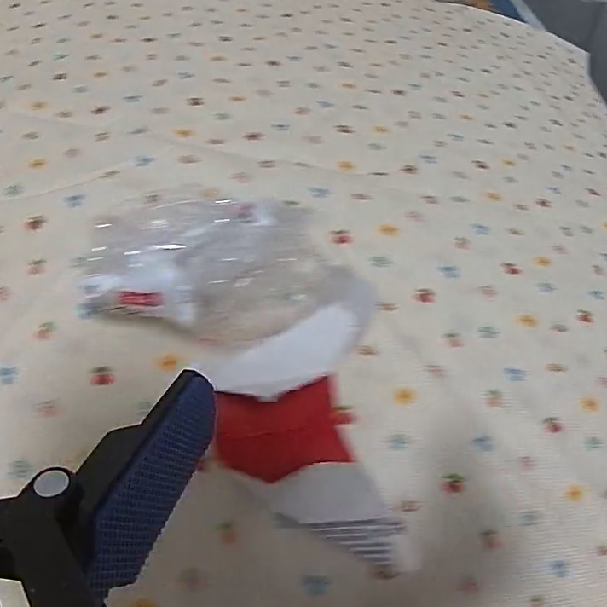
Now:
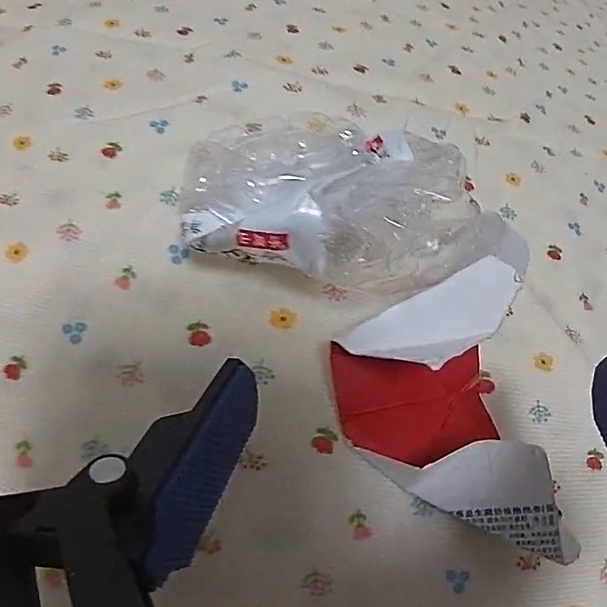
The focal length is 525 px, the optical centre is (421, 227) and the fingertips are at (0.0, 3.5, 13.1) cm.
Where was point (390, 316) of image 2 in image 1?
[245, 359]
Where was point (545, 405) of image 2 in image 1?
[403, 434]
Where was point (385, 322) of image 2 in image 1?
[241, 364]
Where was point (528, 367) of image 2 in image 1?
[388, 400]
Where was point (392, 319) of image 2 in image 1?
[246, 361]
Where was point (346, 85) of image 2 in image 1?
[238, 153]
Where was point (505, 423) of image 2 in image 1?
[362, 449]
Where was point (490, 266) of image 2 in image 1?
[332, 314]
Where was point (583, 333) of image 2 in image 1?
[449, 368]
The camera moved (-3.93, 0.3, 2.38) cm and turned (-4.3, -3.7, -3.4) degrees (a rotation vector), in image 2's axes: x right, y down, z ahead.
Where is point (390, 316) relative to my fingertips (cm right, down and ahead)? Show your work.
In image 1: (245, 359)
Lens distortion: too large to triangulate
Depth: about 13.8 cm
Right of the camera = (x - centre x) * depth / focal length = (390 - 421) * 13.8 / 525 = -0.8 cm
Down from the camera = (y - centre y) * depth / focal length = (316 - 227) * 13.8 / 525 = 2.3 cm
From the fingertips = (right, down, depth) - fingertips = (-0.8, 2.3, 13.8) - (0.0, 3.5, 13.1) = (-0.8, -1.2, 0.7) cm
Between the fingers? maybe
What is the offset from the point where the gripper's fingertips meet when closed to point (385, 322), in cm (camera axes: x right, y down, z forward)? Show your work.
In image 1: (241, 364)
Lens distortion: too large to triangulate
Depth: about 13.8 cm
Right of the camera = (x - centre x) * depth / focal length = (385 - 421) * 13.8 / 525 = -0.9 cm
Down from the camera = (y - centre y) * depth / focal length = (322 - 227) * 13.8 / 525 = 2.5 cm
From the fingertips = (right, down, depth) - fingertips = (-0.9, 2.5, 13.8) - (0.0, 3.5, 13.1) = (-0.9, -1.0, 0.7) cm
Between the fingers? maybe
